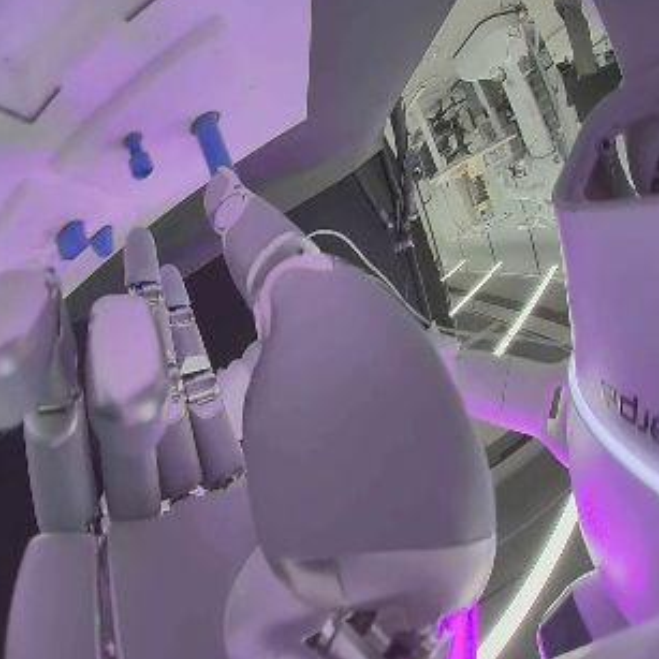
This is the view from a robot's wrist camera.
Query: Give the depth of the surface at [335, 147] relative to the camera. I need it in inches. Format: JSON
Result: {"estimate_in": 16.0}
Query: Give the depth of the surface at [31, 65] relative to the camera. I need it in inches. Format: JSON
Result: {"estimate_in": 1.5}
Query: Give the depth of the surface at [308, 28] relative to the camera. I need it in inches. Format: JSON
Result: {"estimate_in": 5.5}
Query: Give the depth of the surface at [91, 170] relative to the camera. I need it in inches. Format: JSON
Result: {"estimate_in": 4.6}
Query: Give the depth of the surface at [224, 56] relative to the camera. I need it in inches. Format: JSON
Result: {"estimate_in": 4.7}
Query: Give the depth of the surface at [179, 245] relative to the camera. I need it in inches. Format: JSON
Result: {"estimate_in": 15.3}
